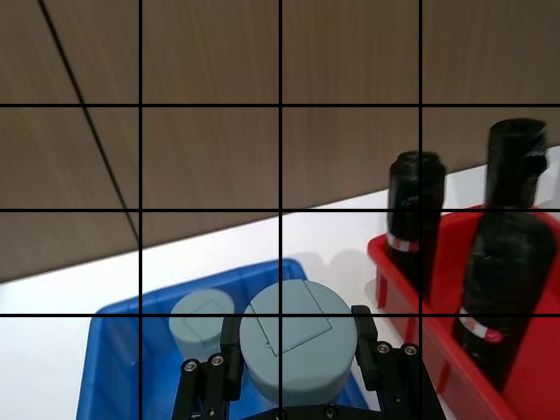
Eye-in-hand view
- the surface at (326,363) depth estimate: 157 millimetres
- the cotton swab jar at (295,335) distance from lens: 162 millimetres
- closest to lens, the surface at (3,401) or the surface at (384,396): the surface at (384,396)
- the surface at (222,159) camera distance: 450 millimetres
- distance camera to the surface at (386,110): 479 millimetres
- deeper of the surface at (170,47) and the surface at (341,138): the surface at (341,138)
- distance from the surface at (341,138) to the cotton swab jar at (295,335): 357 millimetres
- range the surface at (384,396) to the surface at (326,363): 25 millimetres
